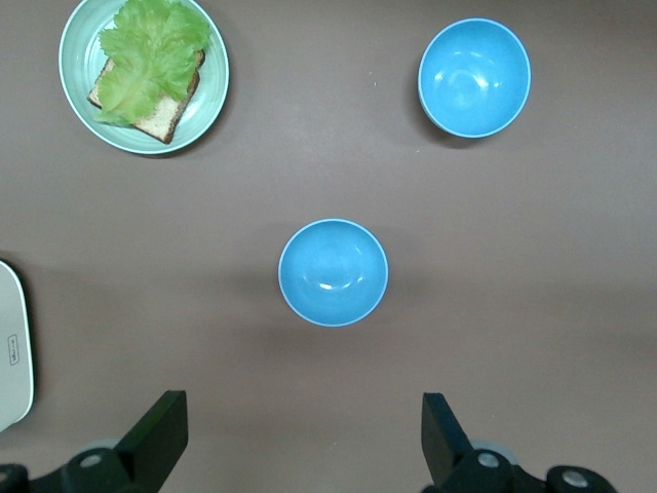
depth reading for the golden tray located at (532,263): Golden tray not visible
measured depth of point (47,396): 55.1 centimeters
distance between point (382,234) and point (294,300): 14.6 centimeters
distance from camera to the brighter sky-blue bowl located at (474,77): 50.1 centimeters
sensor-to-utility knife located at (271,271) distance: No utility knife in this image
